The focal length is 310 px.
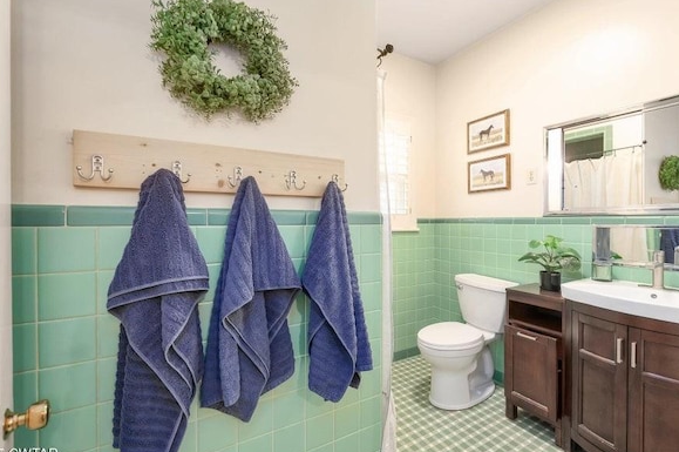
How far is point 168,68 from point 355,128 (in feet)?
2.04

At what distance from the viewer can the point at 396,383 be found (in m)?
2.39

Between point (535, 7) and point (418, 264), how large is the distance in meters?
2.03

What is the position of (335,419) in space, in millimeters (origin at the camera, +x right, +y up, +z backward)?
(-13, -701, -1129)

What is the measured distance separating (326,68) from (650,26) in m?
1.80

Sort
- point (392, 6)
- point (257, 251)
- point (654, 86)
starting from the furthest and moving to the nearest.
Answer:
point (392, 6) → point (654, 86) → point (257, 251)

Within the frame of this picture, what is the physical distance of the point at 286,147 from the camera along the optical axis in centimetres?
102

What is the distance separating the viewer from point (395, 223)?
2.66m

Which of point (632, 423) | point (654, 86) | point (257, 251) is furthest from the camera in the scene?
point (654, 86)

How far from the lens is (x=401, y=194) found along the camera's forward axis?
2.70m

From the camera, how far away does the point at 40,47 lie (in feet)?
2.34

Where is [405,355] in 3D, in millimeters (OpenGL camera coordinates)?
(574, -1133, -2742)

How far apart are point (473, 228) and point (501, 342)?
882mm

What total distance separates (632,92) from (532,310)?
1.35 meters

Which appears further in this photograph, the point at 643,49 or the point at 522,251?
the point at 522,251

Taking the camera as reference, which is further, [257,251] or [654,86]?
[654,86]

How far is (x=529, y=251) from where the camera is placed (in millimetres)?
2177

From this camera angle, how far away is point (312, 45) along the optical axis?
1.06m

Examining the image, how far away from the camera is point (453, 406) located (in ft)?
6.69

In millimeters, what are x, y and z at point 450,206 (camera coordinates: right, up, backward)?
(982, 175, -2766)

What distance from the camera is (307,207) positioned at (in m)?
1.07

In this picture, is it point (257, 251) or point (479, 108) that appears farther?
point (479, 108)

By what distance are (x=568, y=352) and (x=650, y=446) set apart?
17.1 inches
